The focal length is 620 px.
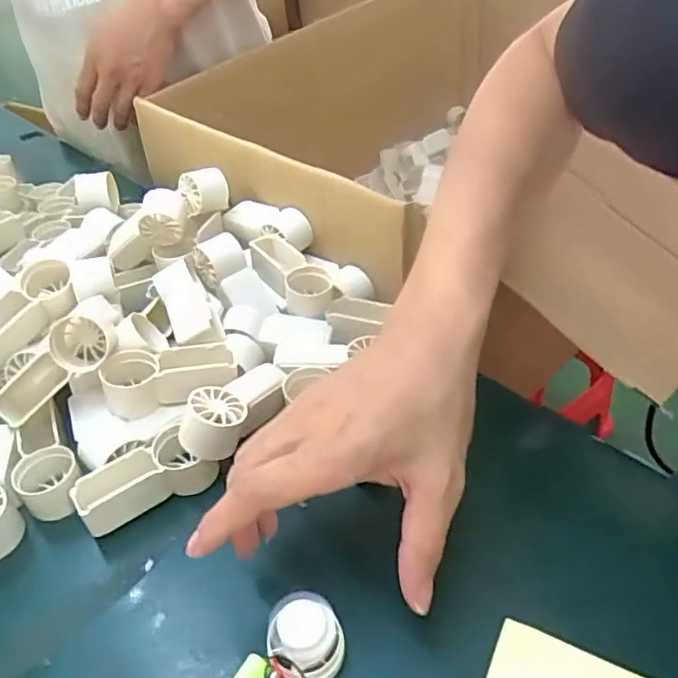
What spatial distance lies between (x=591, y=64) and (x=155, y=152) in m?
0.61

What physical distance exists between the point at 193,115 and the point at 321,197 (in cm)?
41.2

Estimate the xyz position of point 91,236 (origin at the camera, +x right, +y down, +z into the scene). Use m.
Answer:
(-0.242, -0.100, 0.596)

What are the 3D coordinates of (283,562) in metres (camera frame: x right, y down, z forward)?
(-0.034, 0.136, 0.377)

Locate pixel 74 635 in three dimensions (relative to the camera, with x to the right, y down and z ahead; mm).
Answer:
(-151, 169, 348)

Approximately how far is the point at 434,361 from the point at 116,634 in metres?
0.24

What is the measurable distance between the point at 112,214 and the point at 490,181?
1.259ft

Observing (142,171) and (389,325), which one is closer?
(389,325)

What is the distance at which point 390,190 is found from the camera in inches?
40.76

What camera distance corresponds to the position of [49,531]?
15.65 inches

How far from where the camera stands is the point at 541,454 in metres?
0.43

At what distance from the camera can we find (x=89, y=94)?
70.9 centimetres

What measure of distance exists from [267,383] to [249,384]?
0.054 feet

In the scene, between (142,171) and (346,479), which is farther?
(142,171)

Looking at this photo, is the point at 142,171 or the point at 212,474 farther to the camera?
the point at 142,171

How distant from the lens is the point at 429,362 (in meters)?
0.32

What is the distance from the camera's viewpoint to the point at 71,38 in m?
0.79

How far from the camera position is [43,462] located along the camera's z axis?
16.30 inches

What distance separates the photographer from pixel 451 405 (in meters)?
0.31

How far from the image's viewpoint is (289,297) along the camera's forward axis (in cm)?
50.4

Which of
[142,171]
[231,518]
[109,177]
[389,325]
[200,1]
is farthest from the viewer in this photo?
[142,171]

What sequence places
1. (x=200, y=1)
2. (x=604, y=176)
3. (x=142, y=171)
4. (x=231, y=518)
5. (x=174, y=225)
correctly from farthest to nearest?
(x=142, y=171)
(x=200, y=1)
(x=174, y=225)
(x=604, y=176)
(x=231, y=518)

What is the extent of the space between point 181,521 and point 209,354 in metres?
0.11
